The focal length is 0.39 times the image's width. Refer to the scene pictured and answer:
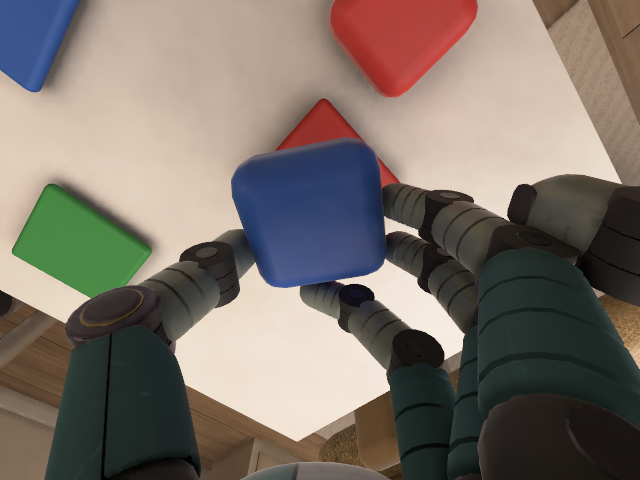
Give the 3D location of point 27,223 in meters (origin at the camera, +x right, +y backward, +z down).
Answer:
(-0.351, -0.320, -0.020)

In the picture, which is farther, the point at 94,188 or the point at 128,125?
the point at 94,188

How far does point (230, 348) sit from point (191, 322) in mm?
348

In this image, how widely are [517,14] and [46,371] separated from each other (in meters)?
2.638

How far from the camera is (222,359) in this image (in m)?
0.463

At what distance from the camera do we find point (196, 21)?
0.247 m

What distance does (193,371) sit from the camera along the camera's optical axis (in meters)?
0.478

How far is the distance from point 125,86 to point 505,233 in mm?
353

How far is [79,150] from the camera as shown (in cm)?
30.0

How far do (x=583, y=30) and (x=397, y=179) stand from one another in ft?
3.787

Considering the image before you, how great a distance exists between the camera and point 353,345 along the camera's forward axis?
445 mm

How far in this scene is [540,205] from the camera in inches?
4.38

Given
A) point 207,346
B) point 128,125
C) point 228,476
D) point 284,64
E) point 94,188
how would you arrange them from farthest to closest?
1. point 228,476
2. point 207,346
3. point 94,188
4. point 128,125
5. point 284,64

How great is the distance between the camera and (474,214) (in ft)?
0.423

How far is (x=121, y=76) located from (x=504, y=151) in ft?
1.351

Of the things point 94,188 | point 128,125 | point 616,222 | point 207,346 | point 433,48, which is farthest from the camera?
point 207,346

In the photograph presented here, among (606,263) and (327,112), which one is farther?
(327,112)

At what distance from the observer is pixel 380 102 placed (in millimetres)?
277

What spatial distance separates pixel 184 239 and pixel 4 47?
0.756ft

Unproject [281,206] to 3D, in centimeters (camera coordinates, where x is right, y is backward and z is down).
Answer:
(-2.3, -15.7, -2.0)

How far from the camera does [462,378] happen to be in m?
0.103

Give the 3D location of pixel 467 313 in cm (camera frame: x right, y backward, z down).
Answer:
(7.3, -13.3, 3.7)

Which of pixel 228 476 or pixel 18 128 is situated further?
pixel 228 476
